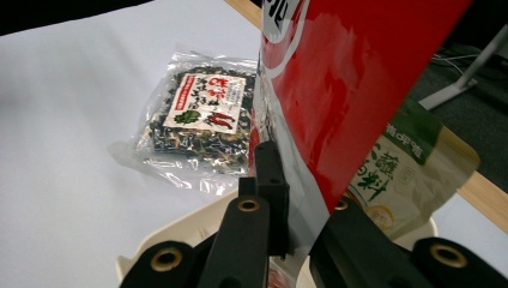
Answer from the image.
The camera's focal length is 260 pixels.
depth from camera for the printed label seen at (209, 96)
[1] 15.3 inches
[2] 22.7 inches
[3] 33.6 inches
[1] 15.3 inches

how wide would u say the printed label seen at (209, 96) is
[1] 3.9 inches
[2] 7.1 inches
[1] 3.9 inches

